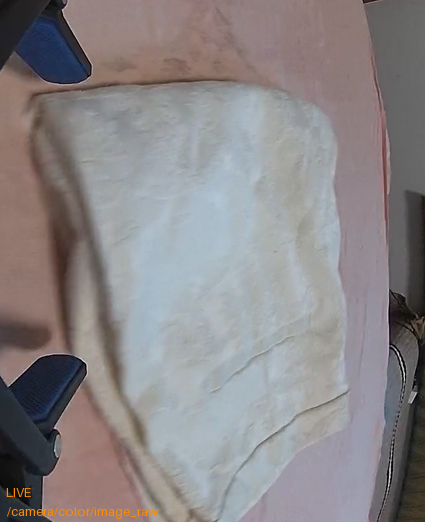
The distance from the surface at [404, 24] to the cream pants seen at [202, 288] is 60.1 inches.
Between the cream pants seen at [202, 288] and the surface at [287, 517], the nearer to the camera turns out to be the cream pants seen at [202, 288].
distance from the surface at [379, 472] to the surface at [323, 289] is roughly 37.5 inches
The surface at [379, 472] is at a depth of 39.0 inches.
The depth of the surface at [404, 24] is 49.9 inches.
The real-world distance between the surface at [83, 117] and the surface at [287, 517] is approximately 16.3 inches.
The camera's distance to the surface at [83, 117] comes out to 5.8 inches.
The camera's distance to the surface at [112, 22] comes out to 7.2 inches.
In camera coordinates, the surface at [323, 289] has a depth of 12.1 inches.
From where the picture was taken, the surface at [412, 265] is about 53.6 inches away.
